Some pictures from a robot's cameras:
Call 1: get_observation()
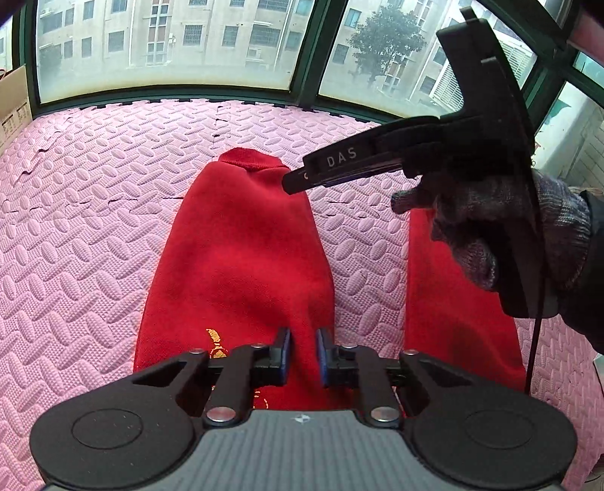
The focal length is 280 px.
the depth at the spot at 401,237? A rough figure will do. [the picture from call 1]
Approx. 30 cm
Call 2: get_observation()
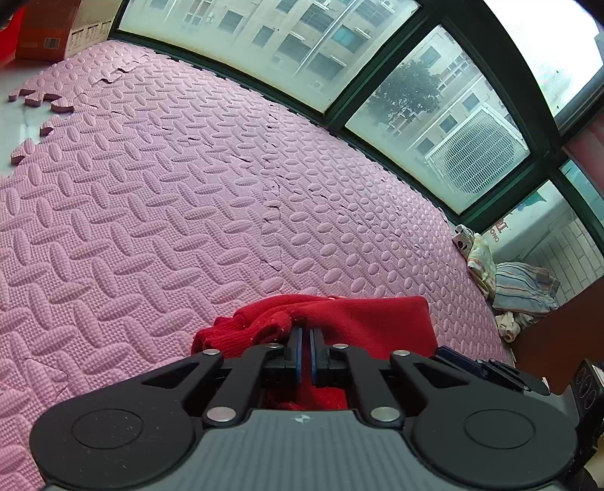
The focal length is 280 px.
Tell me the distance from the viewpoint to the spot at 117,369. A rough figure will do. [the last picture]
Approx. 14 cm
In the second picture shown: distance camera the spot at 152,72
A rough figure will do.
Approx. 33 cm
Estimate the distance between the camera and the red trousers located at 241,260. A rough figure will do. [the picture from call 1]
Approx. 20 cm
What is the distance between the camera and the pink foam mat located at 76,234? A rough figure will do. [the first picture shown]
Approx. 20 cm
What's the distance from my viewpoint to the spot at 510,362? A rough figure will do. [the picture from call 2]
Approx. 52 cm
